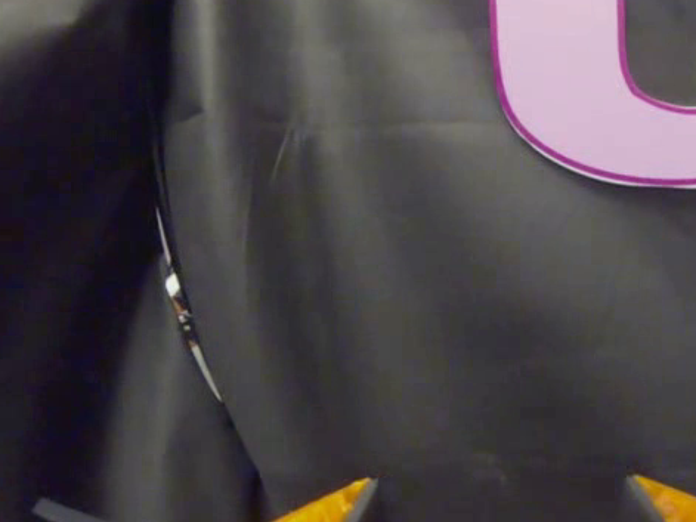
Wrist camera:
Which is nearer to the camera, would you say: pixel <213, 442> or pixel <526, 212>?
Pixel <526, 212>

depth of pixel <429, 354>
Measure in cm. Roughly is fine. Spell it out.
Thirty-seven centimetres

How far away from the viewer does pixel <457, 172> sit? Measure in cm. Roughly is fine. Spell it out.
Thirty-four centimetres

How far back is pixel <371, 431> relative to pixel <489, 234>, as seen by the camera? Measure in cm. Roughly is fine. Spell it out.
Seven centimetres

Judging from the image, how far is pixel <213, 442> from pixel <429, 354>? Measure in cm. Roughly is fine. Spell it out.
Twenty-three centimetres

